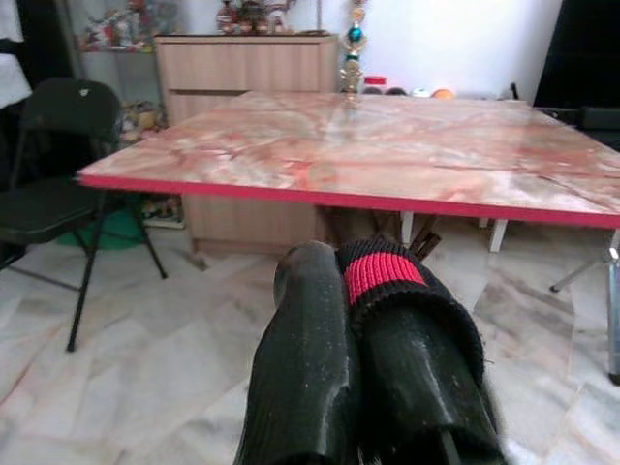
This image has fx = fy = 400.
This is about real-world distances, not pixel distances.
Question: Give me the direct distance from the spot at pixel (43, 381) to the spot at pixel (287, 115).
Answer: around 95.4 centimeters

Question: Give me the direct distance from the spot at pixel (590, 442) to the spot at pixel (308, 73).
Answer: around 124.2 centimeters

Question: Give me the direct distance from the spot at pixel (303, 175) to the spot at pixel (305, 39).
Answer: around 82.1 centimeters

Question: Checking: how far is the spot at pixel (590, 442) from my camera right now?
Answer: around 94.5 centimeters

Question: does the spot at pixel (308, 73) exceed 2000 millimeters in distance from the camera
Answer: no

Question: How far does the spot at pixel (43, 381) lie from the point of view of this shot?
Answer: around 106.0 centimeters

